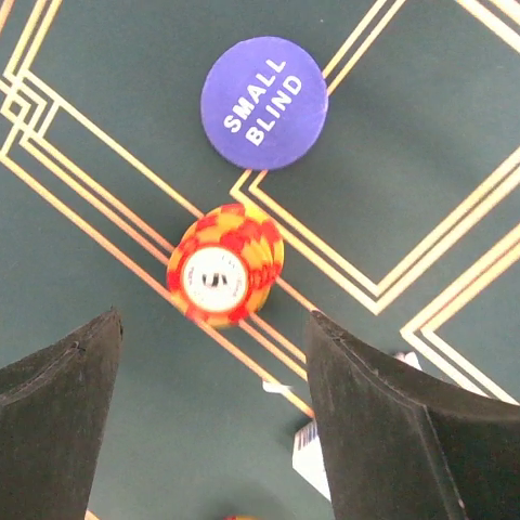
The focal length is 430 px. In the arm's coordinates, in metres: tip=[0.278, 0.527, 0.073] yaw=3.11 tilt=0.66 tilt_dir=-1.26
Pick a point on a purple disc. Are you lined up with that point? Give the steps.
Purple disc: at (263, 102)
Where the gripper would land if lowered straight down: (226, 299)
Gap right in the image ≈ 0.012 m
Gap up in the image ≈ 0.076 m
Image right, in the arm's axes = (cos(yaw), sin(yaw)) = (cos(3.11), sin(3.11)) = (-1.000, 0.032)
Image up, in the arm's axes = (-sin(yaw), cos(yaw)) = (-0.032, -1.000)
Move = gap right · image right + gap up · image up = 0.012 · (-1.000, 0.032) + 0.076 · (-0.032, -1.000) = (-0.014, -0.076) m
New position = tip + move = (0.278, 0.527) + (-0.014, -0.076) = (0.264, 0.451) m
Distance to move = √((-0.014)² + (-0.076)²) = 0.077 m
Lined up (within 0.02 m)? 0.077 ≥ 0.02, so no
